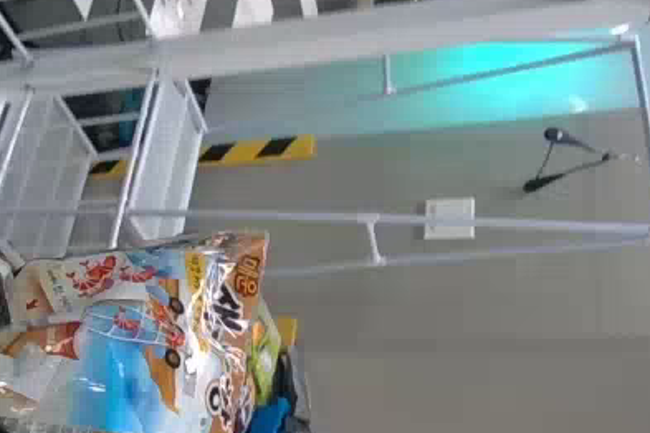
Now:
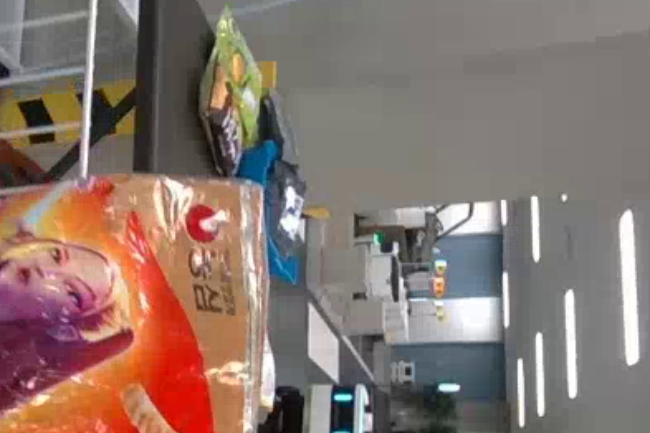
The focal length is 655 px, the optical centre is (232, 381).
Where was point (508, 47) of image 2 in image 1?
[521, 332]
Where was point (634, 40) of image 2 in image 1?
[643, 340]
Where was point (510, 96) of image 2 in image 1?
[523, 373]
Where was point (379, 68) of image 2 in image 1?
[395, 337]
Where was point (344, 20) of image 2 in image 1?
[364, 289]
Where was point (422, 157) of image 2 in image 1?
[435, 414]
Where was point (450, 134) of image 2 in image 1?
[464, 397]
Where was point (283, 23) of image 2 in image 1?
[306, 285]
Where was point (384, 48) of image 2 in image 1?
[401, 319]
